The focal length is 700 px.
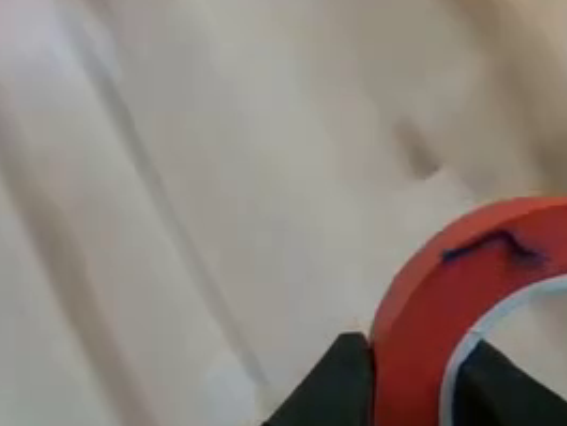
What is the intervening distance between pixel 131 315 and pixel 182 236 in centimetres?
3.0

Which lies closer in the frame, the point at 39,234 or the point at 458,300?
the point at 458,300

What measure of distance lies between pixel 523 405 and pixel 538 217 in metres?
0.027

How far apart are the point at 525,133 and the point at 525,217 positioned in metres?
0.146

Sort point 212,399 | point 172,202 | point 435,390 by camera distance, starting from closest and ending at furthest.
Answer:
point 435,390 < point 212,399 < point 172,202

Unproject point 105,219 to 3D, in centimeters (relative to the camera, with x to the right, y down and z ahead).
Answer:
(-5.8, 0.3, 24.0)

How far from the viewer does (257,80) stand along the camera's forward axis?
24.6cm

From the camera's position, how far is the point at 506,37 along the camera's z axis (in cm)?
23.7

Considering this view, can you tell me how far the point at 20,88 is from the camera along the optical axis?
0.258 meters

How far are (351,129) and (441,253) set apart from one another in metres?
0.146

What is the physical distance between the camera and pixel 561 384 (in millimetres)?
203

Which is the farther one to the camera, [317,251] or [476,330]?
[317,251]

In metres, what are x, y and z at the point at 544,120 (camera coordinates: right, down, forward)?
(0.088, -0.031, 0.227)

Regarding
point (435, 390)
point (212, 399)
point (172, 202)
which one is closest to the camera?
point (435, 390)

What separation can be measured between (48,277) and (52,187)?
31 mm

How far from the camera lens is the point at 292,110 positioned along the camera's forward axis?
24.1 centimetres

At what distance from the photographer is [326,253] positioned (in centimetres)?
22.6

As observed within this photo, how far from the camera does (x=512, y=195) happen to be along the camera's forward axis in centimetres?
22.2

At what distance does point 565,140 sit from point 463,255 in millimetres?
152

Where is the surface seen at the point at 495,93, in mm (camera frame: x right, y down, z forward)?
(72, -41, 232)

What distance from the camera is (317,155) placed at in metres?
0.235

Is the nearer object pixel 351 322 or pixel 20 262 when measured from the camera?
pixel 351 322

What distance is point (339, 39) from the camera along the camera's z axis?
24.6cm
